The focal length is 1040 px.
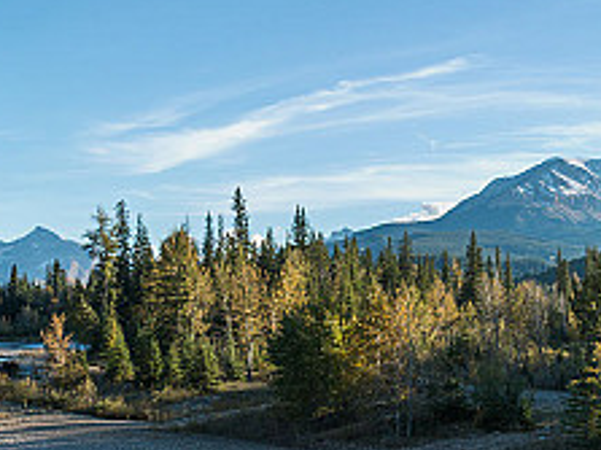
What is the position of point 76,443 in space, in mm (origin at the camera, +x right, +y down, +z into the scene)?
(-9097, 8911, 41174)

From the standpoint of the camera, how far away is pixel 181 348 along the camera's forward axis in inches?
2425

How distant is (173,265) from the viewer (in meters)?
79.5

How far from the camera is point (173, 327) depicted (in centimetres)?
7589

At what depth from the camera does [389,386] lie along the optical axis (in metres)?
42.0

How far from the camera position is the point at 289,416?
4458 centimetres

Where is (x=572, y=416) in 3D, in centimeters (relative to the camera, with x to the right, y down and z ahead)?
(793, 594, 3425)

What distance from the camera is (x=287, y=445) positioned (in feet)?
138

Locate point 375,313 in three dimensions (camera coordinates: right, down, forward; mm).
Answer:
(2669, 3571, 42624)

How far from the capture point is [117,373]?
201 ft

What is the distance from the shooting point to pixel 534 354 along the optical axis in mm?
57817

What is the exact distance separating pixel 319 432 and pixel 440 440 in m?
5.96

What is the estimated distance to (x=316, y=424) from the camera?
144 ft
